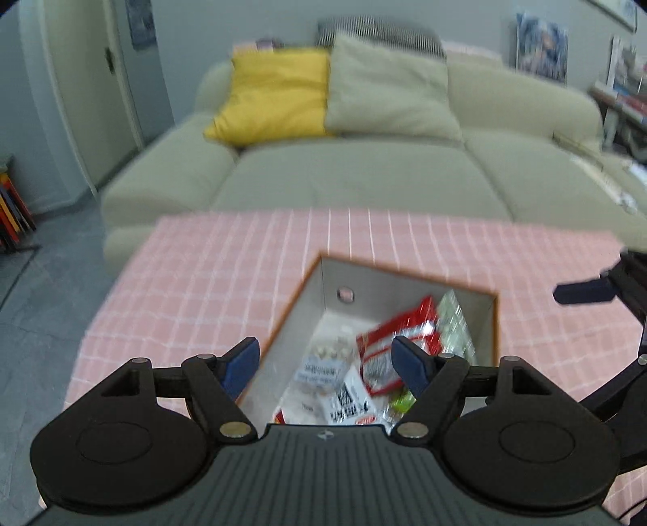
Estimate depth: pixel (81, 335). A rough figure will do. 0.87 m
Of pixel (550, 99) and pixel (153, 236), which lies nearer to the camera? Pixel (153, 236)
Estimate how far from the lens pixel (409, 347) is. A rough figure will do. 0.12 m
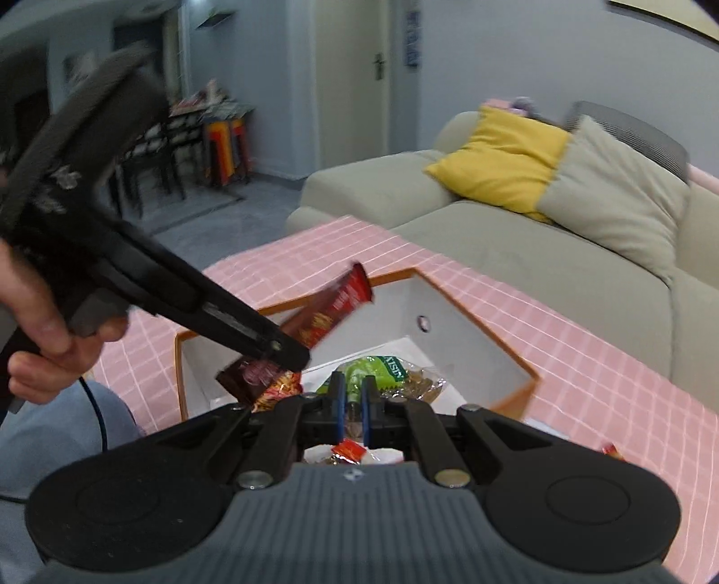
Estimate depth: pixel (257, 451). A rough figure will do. 0.07 m
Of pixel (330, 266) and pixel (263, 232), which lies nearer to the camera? Pixel (330, 266)
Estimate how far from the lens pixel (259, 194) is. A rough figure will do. 2.29 m
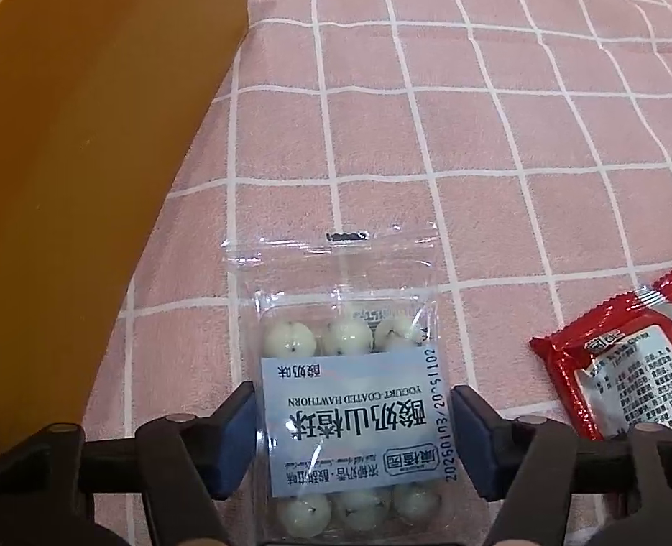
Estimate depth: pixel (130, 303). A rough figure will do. 0.17 m
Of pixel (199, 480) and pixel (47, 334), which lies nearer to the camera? Pixel (199, 480)
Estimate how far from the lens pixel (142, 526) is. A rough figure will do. 0.14 m
